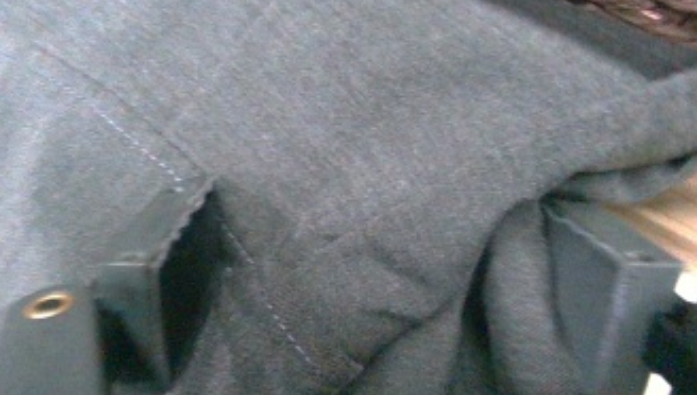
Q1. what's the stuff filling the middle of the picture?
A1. it's a piece of dark grey fabric with light stitching, probably a garment.

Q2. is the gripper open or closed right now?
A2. it's open, with its two fingers spread well apart.

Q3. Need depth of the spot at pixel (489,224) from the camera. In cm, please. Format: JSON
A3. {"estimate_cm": 8.3}

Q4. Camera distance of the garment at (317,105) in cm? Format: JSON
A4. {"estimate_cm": 9.8}

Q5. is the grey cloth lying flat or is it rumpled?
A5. rumpled, with folds in it

